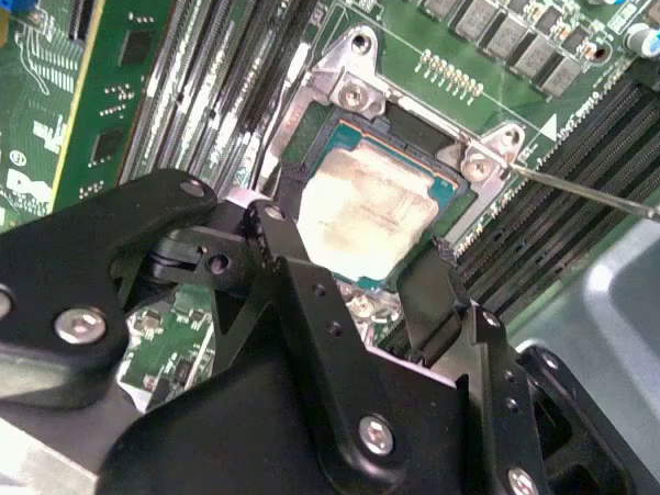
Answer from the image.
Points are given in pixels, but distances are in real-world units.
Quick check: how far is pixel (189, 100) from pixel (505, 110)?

9.7 cm.

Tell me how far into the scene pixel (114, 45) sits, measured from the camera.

10.1 cm.

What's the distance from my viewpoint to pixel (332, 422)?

6.1 cm.

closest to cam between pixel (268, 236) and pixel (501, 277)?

Pixel (268, 236).

